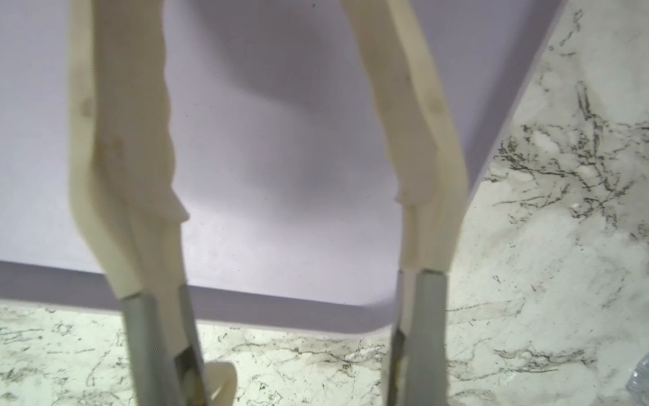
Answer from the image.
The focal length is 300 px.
Question: 91 millimetres — is the point at [459, 56] closer than that to the camera?
Answer: Nope

Question: Say which is nearer to the lens: the point at [304, 375] or the point at [593, 37].
Answer: The point at [593, 37]

Question: please estimate depth for the point at [62, 399]
Answer: 150 millimetres

Question: Give the depth of the point at [609, 56] relative to the camera.
Answer: 150 millimetres

